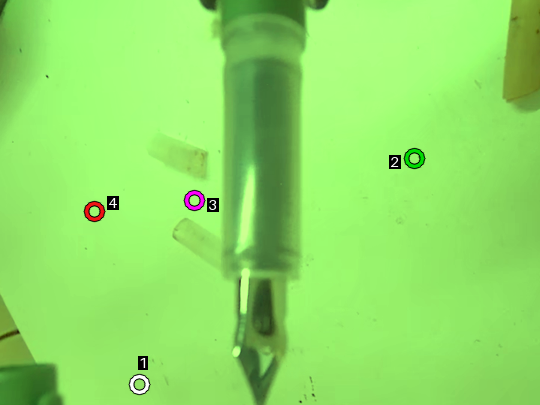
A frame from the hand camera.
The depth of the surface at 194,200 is 12.4 inches.
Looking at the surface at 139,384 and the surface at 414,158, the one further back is the surface at 139,384.
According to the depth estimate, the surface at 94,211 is 14.9 inches from the camera.
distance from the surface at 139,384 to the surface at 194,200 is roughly 7.1 inches
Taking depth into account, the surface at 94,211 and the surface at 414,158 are 9.8 inches apart.
